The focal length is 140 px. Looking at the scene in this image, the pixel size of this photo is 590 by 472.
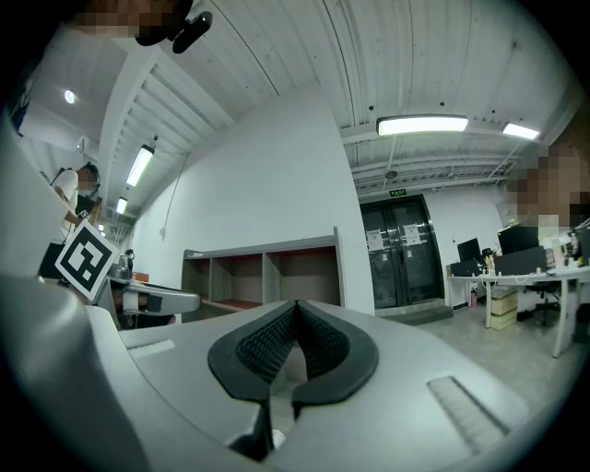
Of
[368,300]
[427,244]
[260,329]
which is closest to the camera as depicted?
[260,329]

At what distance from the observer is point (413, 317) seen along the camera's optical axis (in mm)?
2018

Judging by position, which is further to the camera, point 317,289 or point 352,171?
point 352,171

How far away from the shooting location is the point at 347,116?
4.575 feet

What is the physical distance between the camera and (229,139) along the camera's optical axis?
114.3 cm

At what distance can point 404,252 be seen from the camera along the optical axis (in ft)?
8.639

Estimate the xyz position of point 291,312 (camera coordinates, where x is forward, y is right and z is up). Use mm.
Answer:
(97, -4, -59)

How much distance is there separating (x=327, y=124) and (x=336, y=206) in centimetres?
55.9

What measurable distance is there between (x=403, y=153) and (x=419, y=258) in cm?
219.2

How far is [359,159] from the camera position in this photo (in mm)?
2080

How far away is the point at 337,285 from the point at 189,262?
2.718 feet

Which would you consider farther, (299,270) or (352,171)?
(352,171)

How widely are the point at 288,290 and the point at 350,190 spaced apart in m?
0.484

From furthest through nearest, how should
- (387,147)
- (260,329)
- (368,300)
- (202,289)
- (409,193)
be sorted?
(409,193)
(387,147)
(202,289)
(368,300)
(260,329)

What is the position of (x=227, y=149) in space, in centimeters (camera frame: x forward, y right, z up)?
(108.1, -63.6, 75.5)

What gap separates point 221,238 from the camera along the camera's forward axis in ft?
2.515

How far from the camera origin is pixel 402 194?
2.218 metres

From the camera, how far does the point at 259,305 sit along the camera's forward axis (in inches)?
20.15

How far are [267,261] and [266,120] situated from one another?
3.864ft

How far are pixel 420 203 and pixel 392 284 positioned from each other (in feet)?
6.775

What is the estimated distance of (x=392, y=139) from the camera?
5.293 feet

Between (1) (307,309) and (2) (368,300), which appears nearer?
(1) (307,309)

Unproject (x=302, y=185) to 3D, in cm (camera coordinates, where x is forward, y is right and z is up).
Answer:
(64.2, 2.6, 22.4)
